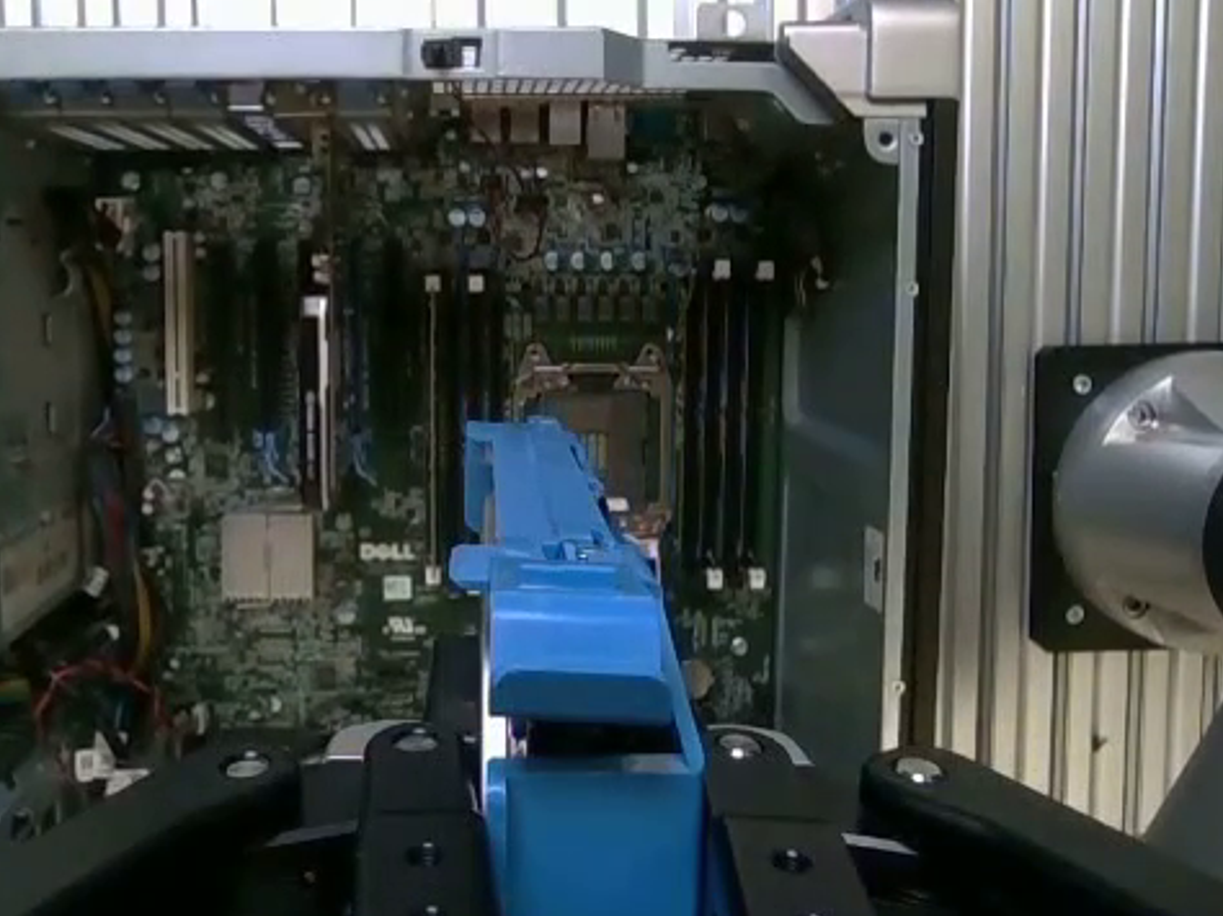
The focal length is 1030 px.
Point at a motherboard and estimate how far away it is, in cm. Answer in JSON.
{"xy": [336, 300], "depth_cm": 43.2}
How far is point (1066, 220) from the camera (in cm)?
52.1
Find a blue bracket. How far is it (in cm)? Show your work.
Location: (599, 829)
Edge pixels: (489, 696), (680, 668)
Apparent size = sqrt((680 - 489)^2 + (696 - 668)^2) = 193 px
Real size: about 2.1 cm
Depth = focal length * real size / apparent size = 1030 * 2.1 / 193 = 11.2 cm
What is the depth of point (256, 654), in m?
0.51
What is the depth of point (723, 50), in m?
0.35
